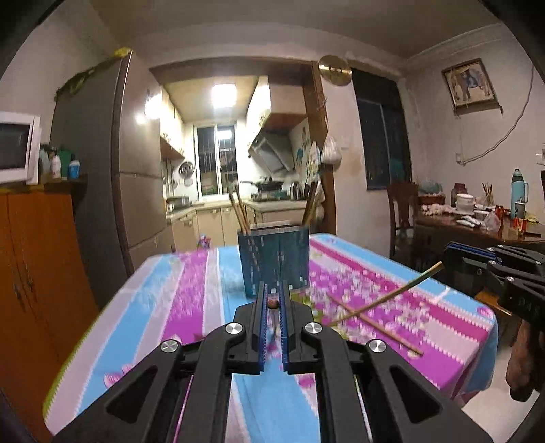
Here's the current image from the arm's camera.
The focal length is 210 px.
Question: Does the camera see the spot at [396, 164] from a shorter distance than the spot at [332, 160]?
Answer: no

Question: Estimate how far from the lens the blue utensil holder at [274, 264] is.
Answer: 1.4 ft, roughly.

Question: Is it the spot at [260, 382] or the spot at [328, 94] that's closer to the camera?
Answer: The spot at [260, 382] is closer to the camera.

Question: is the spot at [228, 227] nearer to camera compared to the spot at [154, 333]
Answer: no

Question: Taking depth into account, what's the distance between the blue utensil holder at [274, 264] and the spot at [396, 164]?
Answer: About 7.1 ft, straight-line.

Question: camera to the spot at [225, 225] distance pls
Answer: The depth is 10.6 ft.

